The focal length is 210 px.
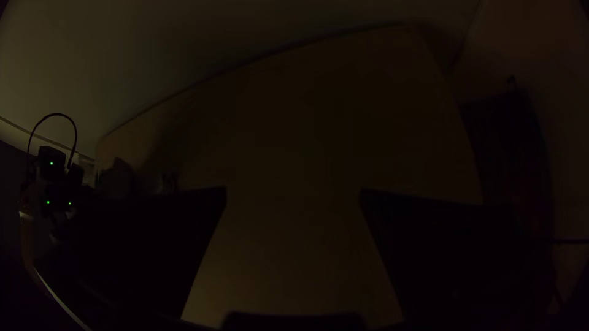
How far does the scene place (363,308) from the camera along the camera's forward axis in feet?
0.79

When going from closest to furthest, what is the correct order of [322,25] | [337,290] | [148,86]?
[337,290] < [322,25] < [148,86]

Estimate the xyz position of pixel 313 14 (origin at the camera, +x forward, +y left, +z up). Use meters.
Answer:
(0.374, -0.042, 0.256)

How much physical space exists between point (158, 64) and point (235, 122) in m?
0.26

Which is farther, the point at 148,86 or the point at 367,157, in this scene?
the point at 148,86

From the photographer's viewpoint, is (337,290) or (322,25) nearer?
(337,290)

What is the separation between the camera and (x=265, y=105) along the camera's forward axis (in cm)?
39.3

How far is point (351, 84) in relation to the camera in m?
0.35

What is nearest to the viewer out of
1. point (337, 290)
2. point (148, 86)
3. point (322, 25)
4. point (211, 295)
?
point (337, 290)

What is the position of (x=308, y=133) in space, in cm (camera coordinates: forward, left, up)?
(35.1, -2.6, 1.0)

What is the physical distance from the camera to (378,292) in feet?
0.80

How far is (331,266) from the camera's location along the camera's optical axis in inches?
11.01

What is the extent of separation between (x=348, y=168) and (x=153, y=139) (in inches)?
19.17

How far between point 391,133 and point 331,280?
251 mm

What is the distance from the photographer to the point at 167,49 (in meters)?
0.38

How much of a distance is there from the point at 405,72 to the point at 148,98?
0.67 metres

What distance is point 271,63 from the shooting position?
1.378 feet

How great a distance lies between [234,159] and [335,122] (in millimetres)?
195

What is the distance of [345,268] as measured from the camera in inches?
10.73

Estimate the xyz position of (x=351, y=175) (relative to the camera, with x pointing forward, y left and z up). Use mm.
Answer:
(312, -89, -54)

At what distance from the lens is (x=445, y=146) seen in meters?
0.27

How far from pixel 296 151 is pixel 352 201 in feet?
0.40
